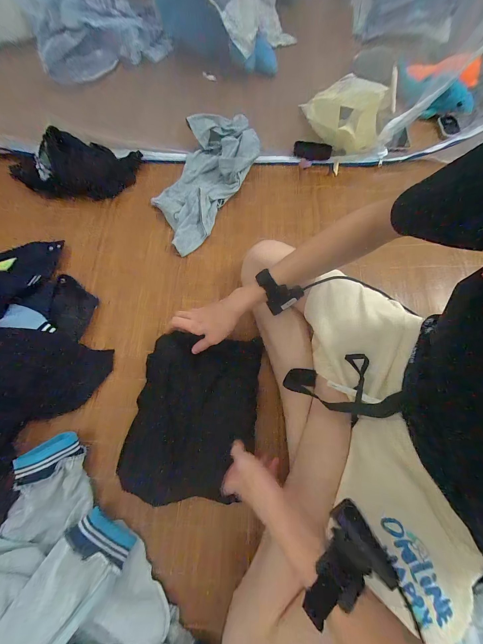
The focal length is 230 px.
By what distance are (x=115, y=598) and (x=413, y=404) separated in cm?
52.6

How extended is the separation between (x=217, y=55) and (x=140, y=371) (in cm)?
99.8

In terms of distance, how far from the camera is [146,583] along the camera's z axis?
0.364m

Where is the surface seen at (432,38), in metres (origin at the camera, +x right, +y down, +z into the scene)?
(0.668, -0.991, 0.798)

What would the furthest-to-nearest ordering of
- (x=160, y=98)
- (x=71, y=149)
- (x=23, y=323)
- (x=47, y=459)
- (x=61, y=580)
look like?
(x=160, y=98)
(x=71, y=149)
(x=23, y=323)
(x=47, y=459)
(x=61, y=580)

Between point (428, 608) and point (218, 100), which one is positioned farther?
point (218, 100)

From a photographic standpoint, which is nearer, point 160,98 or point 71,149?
point 71,149

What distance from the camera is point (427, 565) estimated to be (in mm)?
286

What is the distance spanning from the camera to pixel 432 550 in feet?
0.965

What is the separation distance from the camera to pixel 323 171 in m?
0.667

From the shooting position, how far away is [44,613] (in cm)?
31.3

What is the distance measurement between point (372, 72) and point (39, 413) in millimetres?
1336

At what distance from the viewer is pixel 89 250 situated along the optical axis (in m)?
0.565

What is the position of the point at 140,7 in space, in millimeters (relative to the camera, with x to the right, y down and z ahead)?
(-329, -1032, 750)

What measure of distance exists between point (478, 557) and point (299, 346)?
1.162 feet

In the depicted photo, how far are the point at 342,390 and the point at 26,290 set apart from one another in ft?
2.243

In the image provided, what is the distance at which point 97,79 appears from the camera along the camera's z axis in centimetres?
81.5

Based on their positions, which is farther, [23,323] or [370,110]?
[370,110]

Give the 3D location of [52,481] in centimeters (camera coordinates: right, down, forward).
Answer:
(-32.7, 27.5, 39.9)

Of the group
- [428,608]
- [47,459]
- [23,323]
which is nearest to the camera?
[428,608]

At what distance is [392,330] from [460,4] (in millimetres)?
1216

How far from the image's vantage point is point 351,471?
1.177 feet

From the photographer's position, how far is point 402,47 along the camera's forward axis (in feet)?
2.493
